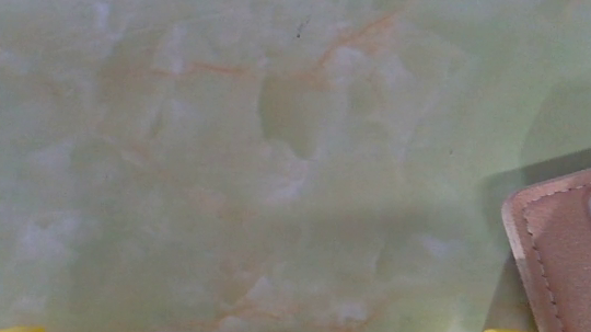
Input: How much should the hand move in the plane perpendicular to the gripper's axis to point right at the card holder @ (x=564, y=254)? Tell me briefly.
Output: Shift it 6.6 cm to the right and 1.4 cm up.
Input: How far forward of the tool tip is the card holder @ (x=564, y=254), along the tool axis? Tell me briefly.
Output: Roughly 0.7 cm ahead of the tips.
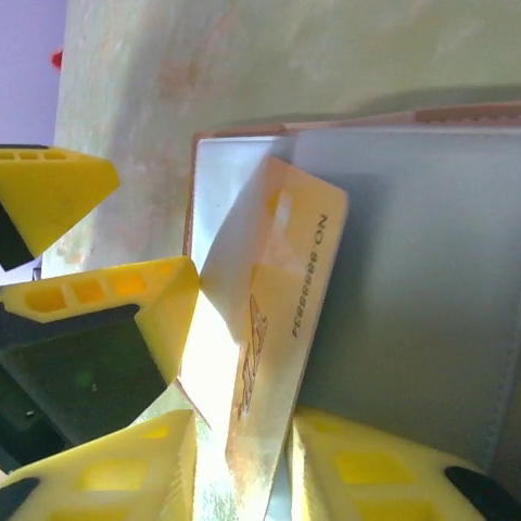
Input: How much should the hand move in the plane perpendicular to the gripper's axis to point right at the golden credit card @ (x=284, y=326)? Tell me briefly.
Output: Shift it 1.1 cm to the right and 1.5 cm up.
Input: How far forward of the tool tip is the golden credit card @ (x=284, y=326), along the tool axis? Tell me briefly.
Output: Roughly 1.7 cm ahead of the tips.
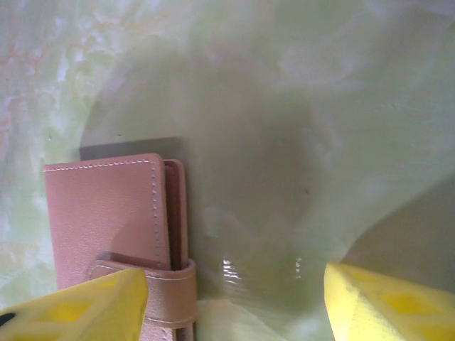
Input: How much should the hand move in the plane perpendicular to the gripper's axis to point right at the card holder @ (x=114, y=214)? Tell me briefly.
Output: Shift it 5.0 cm to the left and 0.7 cm up.
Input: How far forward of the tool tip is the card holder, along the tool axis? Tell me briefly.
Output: Roughly 2.8 cm ahead of the tips.
